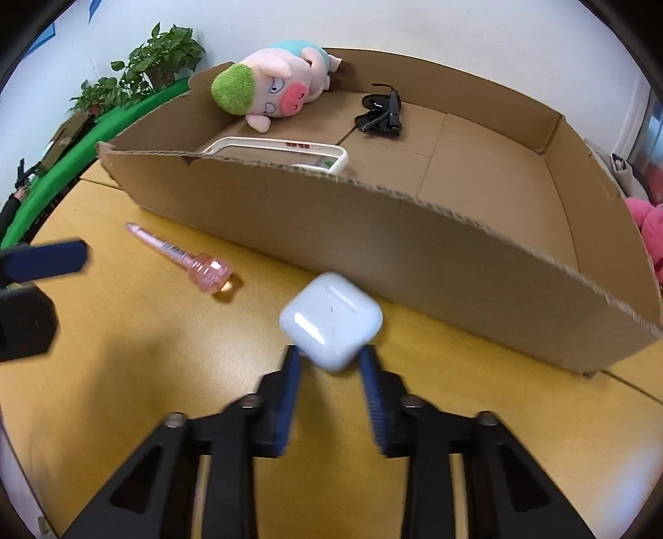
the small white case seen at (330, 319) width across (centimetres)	4.1
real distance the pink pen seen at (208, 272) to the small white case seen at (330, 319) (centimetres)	8.0
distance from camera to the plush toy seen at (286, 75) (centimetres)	18.0
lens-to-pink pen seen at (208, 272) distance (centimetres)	14.2
